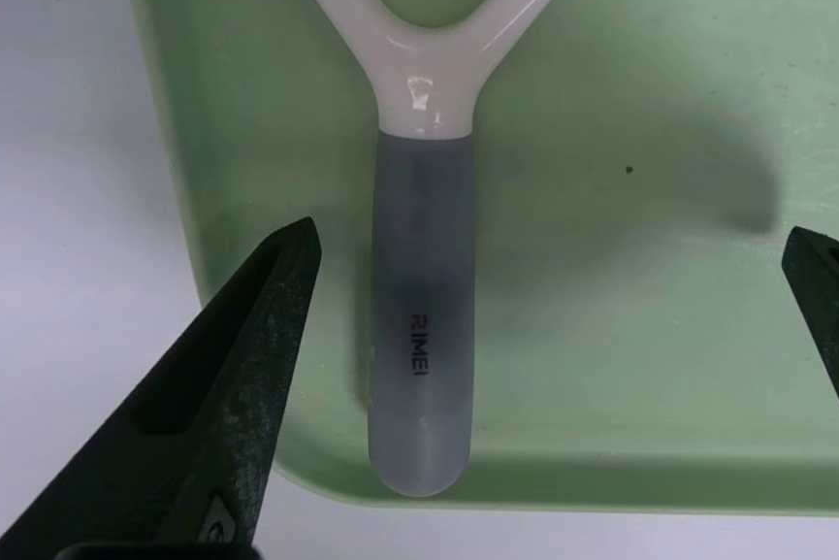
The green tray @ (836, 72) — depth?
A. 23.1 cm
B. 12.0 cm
B
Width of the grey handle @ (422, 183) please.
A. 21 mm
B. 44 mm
A
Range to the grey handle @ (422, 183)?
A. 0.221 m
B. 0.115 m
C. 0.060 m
B
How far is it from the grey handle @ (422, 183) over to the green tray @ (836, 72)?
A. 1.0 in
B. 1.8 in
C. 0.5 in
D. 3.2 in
D
